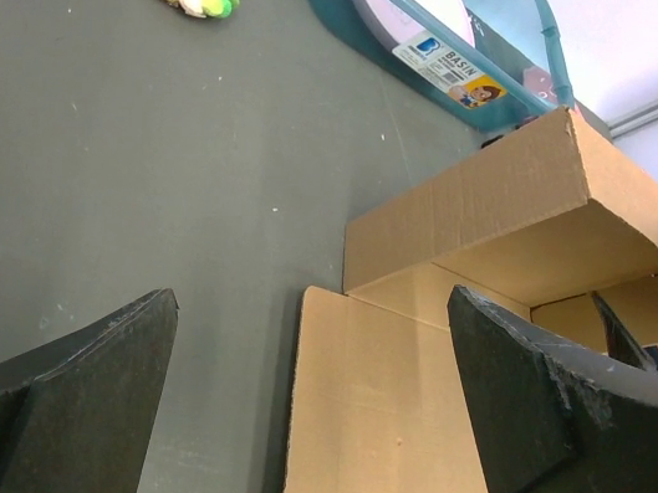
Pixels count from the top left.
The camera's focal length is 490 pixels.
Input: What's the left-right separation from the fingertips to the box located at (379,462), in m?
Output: Right 0.049 meters
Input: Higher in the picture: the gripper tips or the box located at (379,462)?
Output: The gripper tips
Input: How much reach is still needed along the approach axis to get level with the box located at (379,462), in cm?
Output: Approx. 1.4 centimeters
